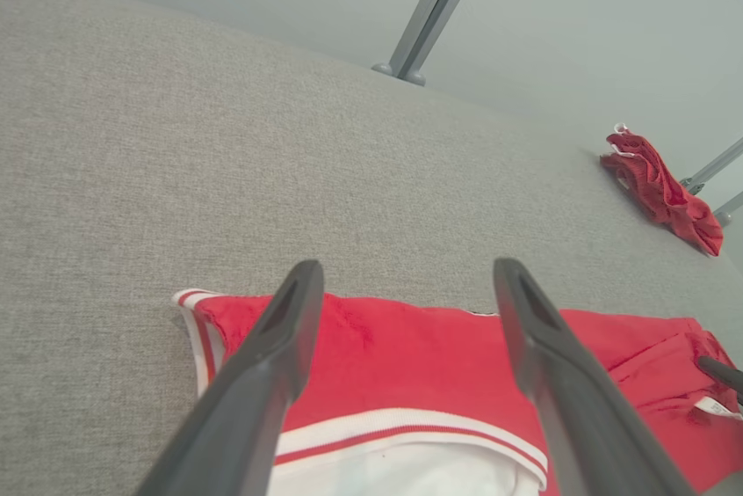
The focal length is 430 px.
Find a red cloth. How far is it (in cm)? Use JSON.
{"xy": [661, 192], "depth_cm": 49.8}
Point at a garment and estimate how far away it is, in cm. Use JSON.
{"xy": [419, 354], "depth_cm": 22.4}
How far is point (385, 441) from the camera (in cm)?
18.4
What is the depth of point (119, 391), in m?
0.167
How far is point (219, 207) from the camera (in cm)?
23.8
